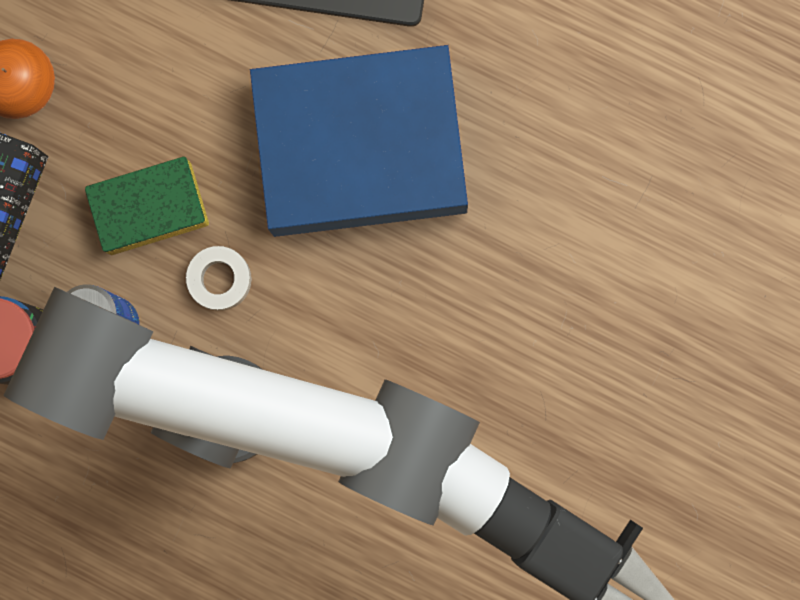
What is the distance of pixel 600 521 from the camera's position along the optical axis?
5.691ft

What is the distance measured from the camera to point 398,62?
1.708 meters

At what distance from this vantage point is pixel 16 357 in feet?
5.309

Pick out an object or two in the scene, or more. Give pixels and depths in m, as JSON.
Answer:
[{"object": "sponge", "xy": [146, 206], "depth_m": 1.732}]

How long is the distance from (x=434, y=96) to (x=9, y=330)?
0.439 m

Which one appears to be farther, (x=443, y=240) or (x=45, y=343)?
(x=443, y=240)

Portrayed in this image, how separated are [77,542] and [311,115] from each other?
458 millimetres

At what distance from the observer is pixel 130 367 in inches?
50.03

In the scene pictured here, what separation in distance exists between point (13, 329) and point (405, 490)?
0.470 m

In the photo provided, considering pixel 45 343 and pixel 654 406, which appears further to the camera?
pixel 654 406

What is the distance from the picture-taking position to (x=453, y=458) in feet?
4.377

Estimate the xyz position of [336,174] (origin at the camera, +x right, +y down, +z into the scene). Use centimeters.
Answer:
(-5.8, -11.5, 170.1)

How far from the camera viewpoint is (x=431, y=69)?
170.7 cm

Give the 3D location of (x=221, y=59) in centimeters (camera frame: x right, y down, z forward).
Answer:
(-17.2, -23.1, 177.8)

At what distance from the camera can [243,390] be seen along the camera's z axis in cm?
129.5

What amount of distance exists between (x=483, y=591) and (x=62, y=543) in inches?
15.71

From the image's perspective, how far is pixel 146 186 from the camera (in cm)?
173.3
